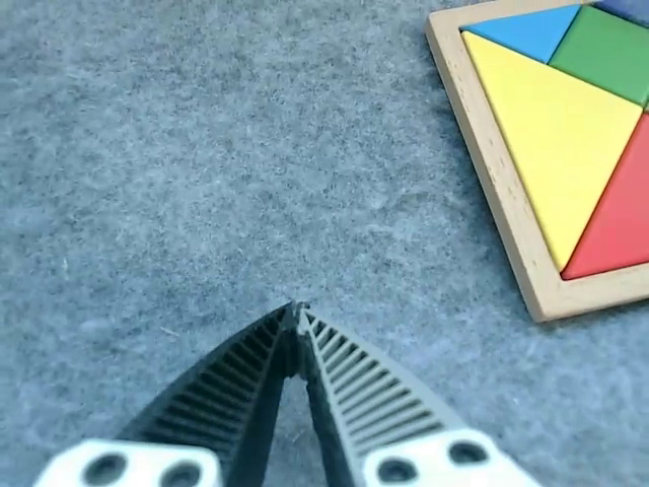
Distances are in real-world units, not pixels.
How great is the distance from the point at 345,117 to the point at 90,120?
9.5cm

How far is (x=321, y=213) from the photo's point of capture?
0.525 ft

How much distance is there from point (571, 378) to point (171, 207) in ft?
0.470

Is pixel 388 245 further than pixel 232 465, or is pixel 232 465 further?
pixel 388 245

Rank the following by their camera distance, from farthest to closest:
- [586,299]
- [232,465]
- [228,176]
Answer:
[228,176], [586,299], [232,465]

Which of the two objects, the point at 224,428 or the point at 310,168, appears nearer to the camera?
the point at 224,428

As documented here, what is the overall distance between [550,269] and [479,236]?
24 mm

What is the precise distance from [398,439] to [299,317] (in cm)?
5.0

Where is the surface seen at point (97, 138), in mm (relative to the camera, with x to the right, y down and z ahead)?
(-84, -38, 170)

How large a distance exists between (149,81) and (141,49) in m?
0.016

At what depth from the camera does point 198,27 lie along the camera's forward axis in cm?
18.2

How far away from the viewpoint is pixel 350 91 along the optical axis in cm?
17.3

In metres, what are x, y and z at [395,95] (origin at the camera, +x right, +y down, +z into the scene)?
(0.027, -0.055, 0.173)

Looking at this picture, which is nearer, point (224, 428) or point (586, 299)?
point (224, 428)

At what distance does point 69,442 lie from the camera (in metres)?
0.142

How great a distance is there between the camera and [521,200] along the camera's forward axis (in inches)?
5.95

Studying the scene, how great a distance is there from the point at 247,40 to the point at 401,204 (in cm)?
8.9

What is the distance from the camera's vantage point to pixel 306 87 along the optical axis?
174mm

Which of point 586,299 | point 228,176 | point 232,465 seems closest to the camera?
point 232,465

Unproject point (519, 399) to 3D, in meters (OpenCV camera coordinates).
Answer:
(0.061, 0.049, 0.143)

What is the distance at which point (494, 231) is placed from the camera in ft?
0.516

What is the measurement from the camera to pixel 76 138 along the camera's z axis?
17.0 centimetres

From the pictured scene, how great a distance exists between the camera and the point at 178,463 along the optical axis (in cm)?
7.2
